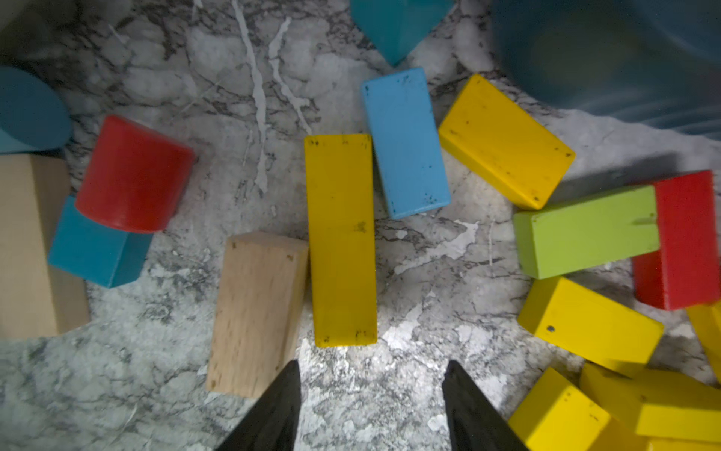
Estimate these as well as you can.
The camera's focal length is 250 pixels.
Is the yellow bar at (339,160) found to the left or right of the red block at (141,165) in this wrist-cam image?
right
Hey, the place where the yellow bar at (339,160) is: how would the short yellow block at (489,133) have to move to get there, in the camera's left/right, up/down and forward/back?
2.6 in left, then 0.5 in down, then 0.1 in back
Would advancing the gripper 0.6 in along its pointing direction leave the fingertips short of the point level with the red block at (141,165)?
yep
